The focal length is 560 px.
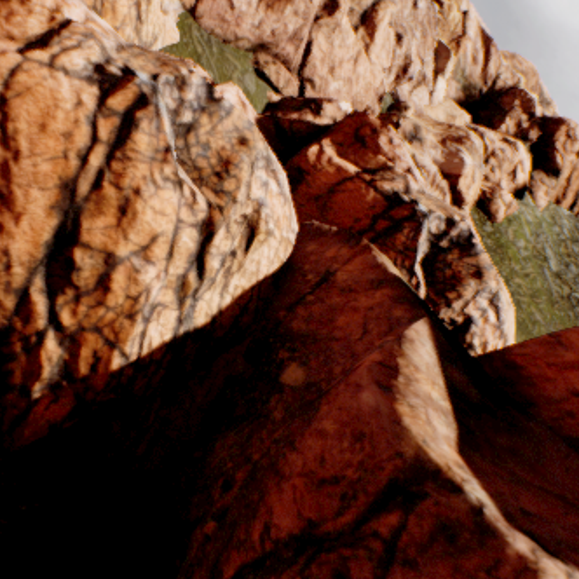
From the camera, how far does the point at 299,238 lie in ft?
63.4

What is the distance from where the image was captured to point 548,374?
18250mm

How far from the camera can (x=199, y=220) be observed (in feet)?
45.4

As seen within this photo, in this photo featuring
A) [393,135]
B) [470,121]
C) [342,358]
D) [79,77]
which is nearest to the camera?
[79,77]

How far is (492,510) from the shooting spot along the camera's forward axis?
10.1 meters

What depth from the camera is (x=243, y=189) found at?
14.9 metres

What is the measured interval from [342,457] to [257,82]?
19.2m

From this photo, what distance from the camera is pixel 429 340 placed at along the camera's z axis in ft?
46.7

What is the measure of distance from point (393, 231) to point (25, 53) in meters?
13.5

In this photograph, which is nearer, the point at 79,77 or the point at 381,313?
the point at 79,77

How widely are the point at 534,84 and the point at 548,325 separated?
24.9 m

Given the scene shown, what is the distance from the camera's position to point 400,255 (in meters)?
20.6

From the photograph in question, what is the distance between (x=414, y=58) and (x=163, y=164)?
27.8 meters

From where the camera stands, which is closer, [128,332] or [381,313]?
[128,332]

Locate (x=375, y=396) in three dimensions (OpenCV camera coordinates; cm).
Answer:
(170, 220, 1181)

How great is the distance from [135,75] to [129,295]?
5.39 metres

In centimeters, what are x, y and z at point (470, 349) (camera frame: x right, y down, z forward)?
(640, 217, 2124)

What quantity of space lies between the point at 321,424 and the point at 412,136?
91.7 feet

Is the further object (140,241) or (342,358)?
(342,358)

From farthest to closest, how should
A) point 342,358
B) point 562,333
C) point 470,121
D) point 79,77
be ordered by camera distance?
point 470,121 > point 562,333 > point 342,358 > point 79,77

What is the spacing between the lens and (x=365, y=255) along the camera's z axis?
59.1 feet

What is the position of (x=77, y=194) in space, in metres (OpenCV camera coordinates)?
(-4.87, -2.18, 12.21)

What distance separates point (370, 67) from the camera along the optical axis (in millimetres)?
31139
